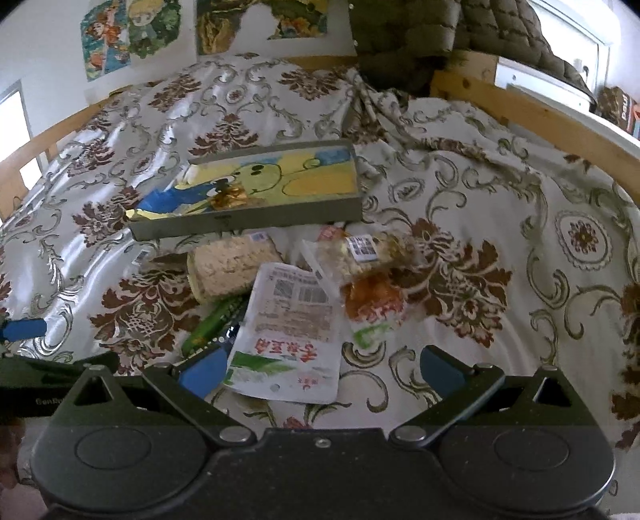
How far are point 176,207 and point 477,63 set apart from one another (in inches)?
27.91

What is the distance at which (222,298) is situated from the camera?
31.5 cm

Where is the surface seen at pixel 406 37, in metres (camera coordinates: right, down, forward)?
(0.215, -0.626, 0.579)

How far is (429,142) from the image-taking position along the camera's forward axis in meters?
0.484

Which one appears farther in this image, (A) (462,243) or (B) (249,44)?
(B) (249,44)

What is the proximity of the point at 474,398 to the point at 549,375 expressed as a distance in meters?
0.029

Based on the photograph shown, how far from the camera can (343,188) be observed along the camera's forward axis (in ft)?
1.501

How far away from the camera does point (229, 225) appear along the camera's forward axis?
39.1 cm

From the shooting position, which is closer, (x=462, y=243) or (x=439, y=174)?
(x=462, y=243)

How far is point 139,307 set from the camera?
308 mm

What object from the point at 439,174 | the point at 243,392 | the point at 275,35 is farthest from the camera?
the point at 275,35

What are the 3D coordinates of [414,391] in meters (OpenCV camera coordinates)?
(0.075, 0.095, 0.228)

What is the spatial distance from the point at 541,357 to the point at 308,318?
24.3 centimetres

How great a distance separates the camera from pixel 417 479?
42mm

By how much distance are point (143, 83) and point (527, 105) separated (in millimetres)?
1322

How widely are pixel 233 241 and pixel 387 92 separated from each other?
609 millimetres

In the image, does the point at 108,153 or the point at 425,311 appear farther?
the point at 108,153

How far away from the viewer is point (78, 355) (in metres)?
0.238

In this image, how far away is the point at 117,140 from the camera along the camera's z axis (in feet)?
1.924

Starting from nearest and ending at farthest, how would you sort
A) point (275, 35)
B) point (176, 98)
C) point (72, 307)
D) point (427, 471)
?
1. point (427, 471)
2. point (72, 307)
3. point (176, 98)
4. point (275, 35)

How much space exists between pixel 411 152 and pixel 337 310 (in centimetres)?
37.9

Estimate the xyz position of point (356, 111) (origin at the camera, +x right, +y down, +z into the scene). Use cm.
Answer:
(8.3, -42.9, 69.1)

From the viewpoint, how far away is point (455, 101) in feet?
1.759
